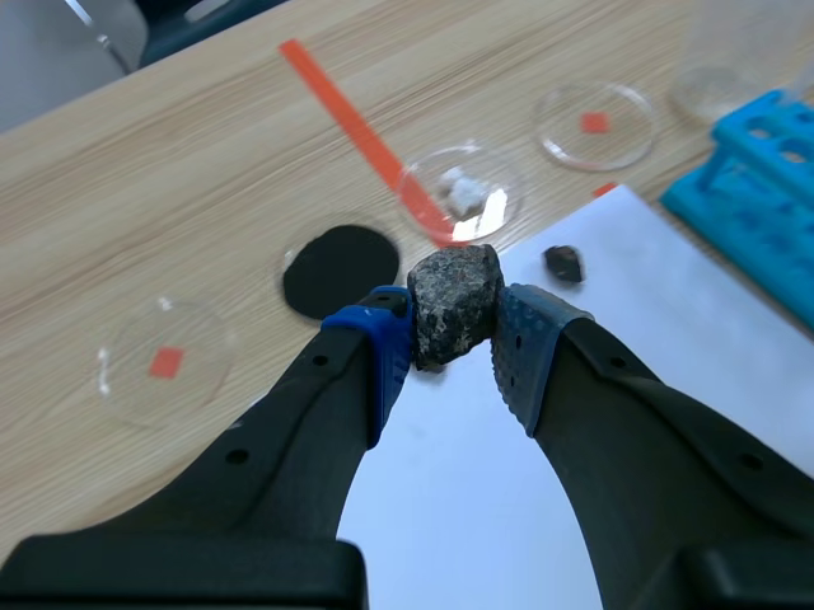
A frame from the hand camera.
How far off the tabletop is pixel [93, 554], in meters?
0.239
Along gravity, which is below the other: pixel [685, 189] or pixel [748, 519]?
pixel [685, 189]
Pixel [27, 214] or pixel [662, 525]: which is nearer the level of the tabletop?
pixel [27, 214]
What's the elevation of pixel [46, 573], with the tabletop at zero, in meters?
0.241
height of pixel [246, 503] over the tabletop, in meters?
0.222
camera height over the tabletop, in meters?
0.291
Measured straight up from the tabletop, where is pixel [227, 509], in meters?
0.223
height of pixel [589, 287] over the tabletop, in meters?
0.000
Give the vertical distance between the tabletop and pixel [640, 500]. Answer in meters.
0.197
